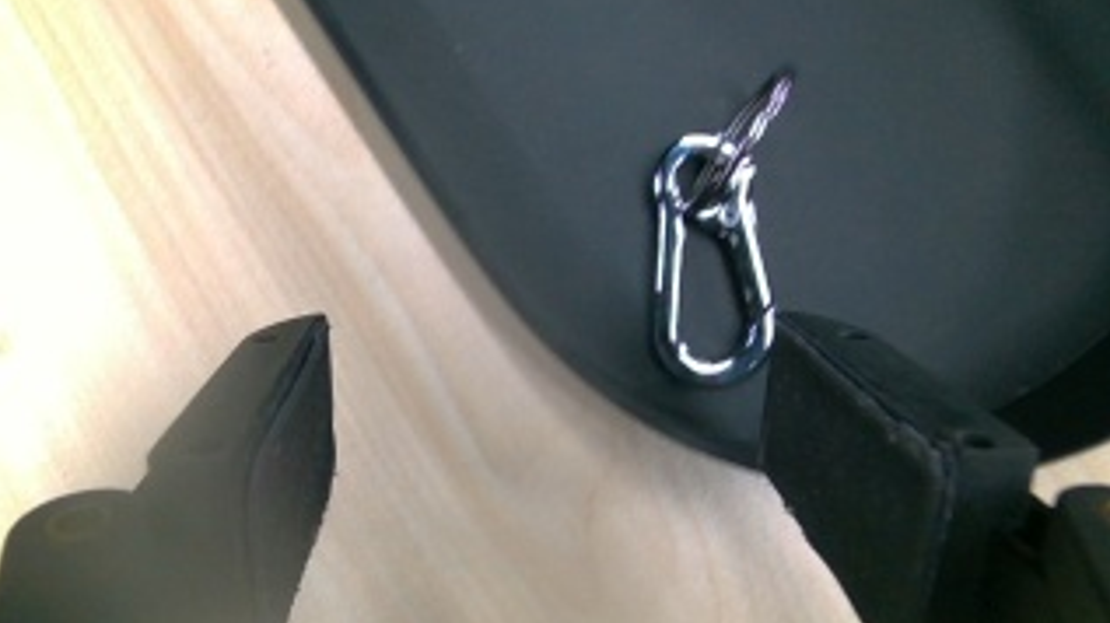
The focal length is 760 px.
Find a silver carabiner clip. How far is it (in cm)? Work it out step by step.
Pixel: (709, 208)
Endpoints: (705, 383), (723, 132)
Size in pixels = √((723 - 705)² + (383 - 132)²) = 252 px
Actual size ≈ 5.0 cm
Depth = focal length · actual size / size in pixels = 760 · 5.0 / 252 = 15.1 cm
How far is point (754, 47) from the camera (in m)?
0.15
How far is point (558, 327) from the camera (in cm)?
15.2
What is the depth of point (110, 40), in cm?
16.0
